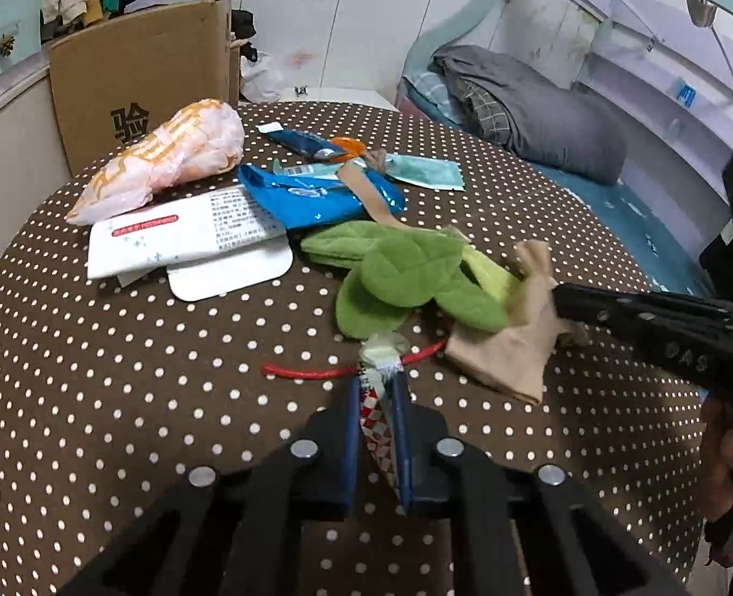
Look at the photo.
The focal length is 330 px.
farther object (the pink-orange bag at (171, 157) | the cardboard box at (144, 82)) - the cardboard box
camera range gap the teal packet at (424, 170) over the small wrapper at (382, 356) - 11.2 cm
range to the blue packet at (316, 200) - 16.8 cm
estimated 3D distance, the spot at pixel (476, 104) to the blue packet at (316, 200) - 107.8 cm
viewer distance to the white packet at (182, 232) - 13.8 cm
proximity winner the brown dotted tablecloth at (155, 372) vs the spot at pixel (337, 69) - the brown dotted tablecloth at (155, 372)
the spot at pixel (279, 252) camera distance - 16.0 cm
